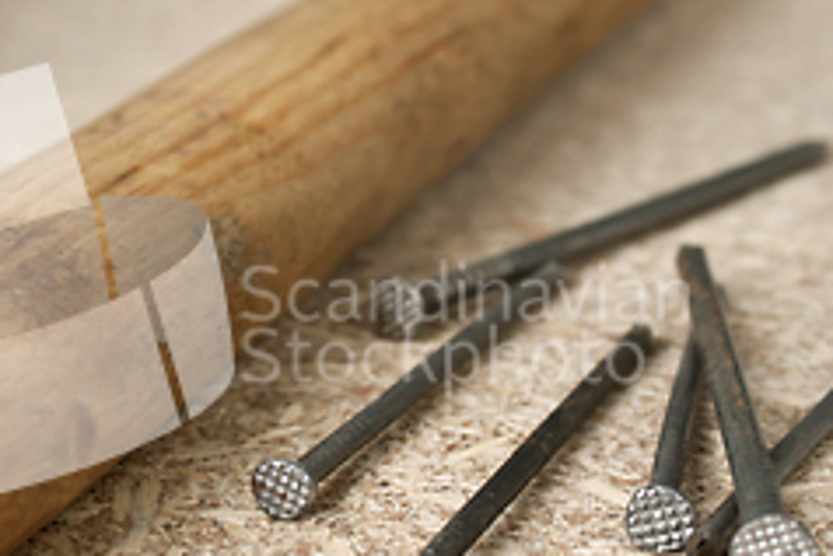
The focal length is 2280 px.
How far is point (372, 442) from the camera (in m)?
0.259
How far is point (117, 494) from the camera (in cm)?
25.2
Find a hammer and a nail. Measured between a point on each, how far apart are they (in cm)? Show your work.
Hammer: pixel (288, 173), depth ≈ 27.5 cm
Nail: pixel (579, 243), depth ≈ 29.7 cm
Gap in the image plane ≈ 3.9 cm
Depth gap = 29.7 - 27.5 = 2.2 cm
Total distance = √(gap in the image plane² + depth gap²) = √(3.9² + 2.2²) = 4.5 cm
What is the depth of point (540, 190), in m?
0.325
